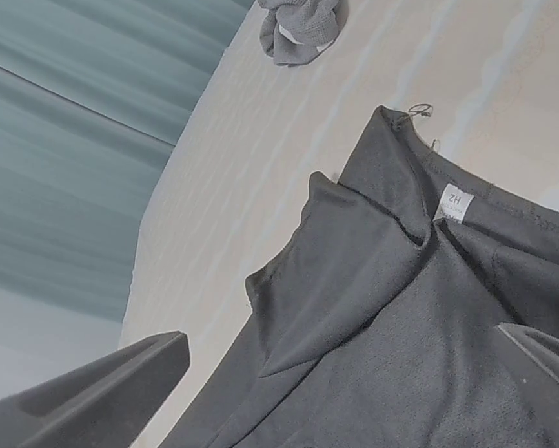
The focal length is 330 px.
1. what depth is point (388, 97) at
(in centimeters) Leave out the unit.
24.0
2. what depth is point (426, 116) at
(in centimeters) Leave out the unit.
20.0
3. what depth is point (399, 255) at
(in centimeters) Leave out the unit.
16.8
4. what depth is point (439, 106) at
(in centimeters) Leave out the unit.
19.1
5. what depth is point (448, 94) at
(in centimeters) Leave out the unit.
18.7
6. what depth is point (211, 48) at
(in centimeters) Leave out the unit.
142.9
